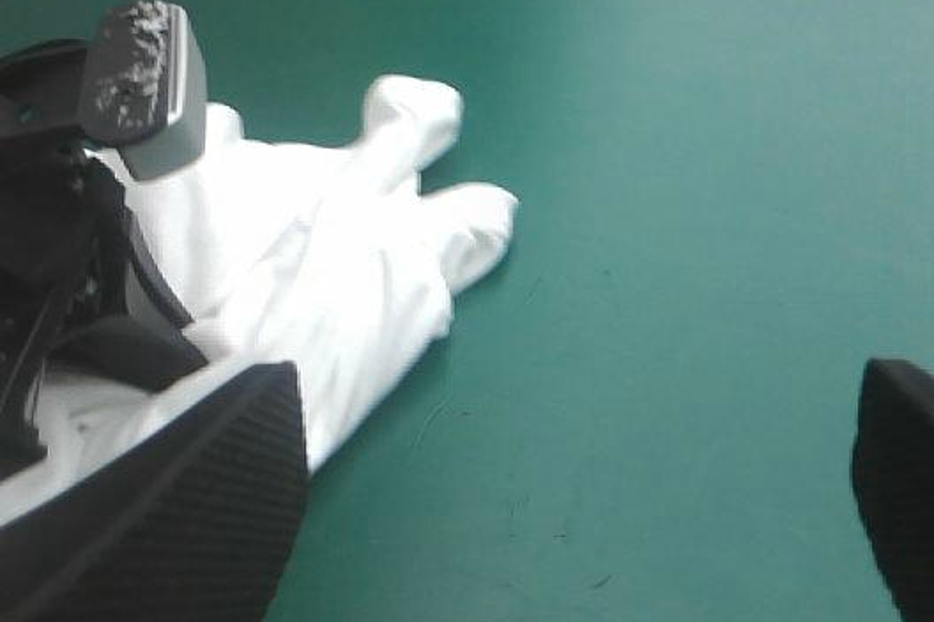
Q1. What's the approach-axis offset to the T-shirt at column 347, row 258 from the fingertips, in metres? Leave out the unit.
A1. 0.283

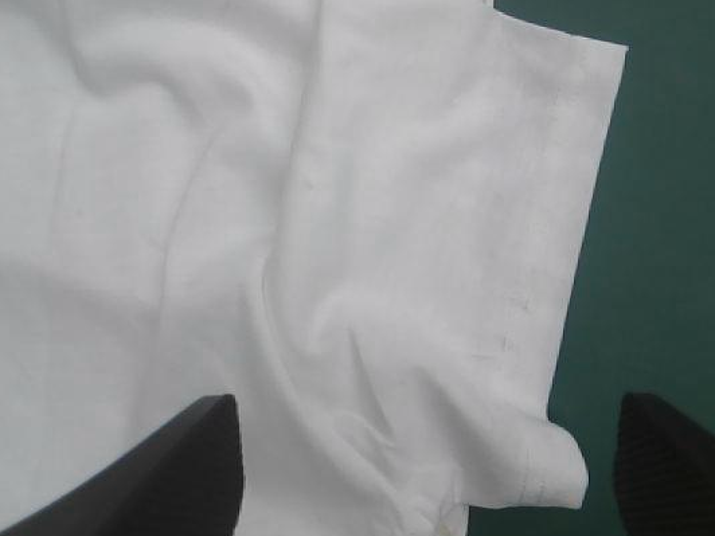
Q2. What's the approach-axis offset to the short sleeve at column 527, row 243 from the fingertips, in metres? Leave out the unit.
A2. 0.136

